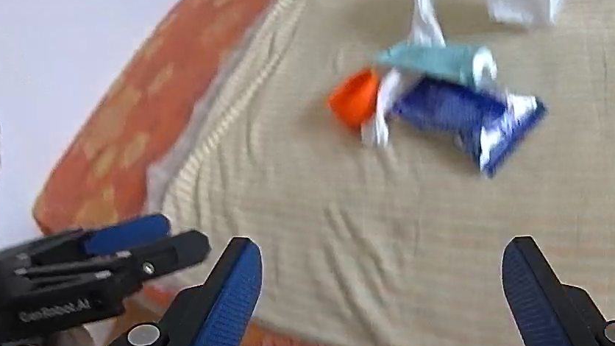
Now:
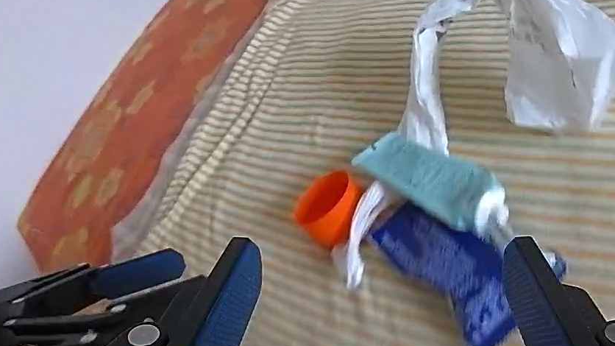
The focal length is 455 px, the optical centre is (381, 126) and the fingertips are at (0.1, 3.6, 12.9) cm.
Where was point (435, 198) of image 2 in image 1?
[441, 66]
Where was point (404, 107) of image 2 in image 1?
[411, 26]
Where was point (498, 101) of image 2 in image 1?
[481, 17]
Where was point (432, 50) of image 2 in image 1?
out of view
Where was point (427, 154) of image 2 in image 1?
[430, 49]
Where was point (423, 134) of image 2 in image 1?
[426, 39]
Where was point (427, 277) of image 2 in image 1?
[440, 125]
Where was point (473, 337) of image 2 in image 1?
[482, 158]
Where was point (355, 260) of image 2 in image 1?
[382, 125]
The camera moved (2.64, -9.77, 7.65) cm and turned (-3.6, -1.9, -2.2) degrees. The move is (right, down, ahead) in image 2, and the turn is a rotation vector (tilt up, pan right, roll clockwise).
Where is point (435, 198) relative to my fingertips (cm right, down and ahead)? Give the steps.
Same point in image 1: (441, 66)
Lens distortion: small
Corrected for the turn = (441, 66) rotated by (3.6, 1.9, 2.2) degrees = (460, 39)
Disparity in y = 39 − 198 = -159 px
Pixels from centre = 39 − 126 = -87 px
Depth = (focal length × move down − pixels from centre × move ahead) ÷ disparity = (455 × (-9.77) − (-87) × 7.65) ÷ (-159) = (-4445.35 − (-665.55)) ÷ (-159) = -3779.8 ÷ (-159) = 23.8 cm
Right of the camera ≈ 2.9 cm
Down from the camera ≈ 3.9 cm
From the fingertips = (right, down, depth) − fingertips = (2.9, 3.9, 23.8) − (0.1, 3.6, 12.9) = (2.8, 0.3, 10.9) cm
Would closing now pinch that exact spot? no
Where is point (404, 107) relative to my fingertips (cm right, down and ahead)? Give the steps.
Same point in image 1: (411, 26)
Lens distortion: small
Corrected for the turn = (411, 26) rotated by (3.6, 1.9, 2.2) degrees = (431, -3)
Disparity in y = -3 − 107 = -110 px
Pixels from centre = -3 − 126 = -129 px
Depth = (focal length × move down − pixels from centre × move ahead) ÷ disparity = (455 × (-9.77) − (-129) × 7.65) ÷ (-110) = (-4445.35 − (-986.85)) ÷ (-110) = -3458.5 ÷ (-110) = 31.4 cm
Right of the camera = (x − centre x) × depth ÷ focal length = (404 − 381) × 31.4 ÷ 455 = 1.6 cm
Down from the camera = (y − centre y) × depth ÷ focal length = (107 − 126) × 31.4 ÷ 455 = -1.3 cm
From the fingertips = (right, down, depth) − fingertips = (1.6, -1.3, 31.4) − (0.1, 3.6, 12.9) = (1.5, -4.9, 18.5) cm
Would closing now pinch that exact spot? no
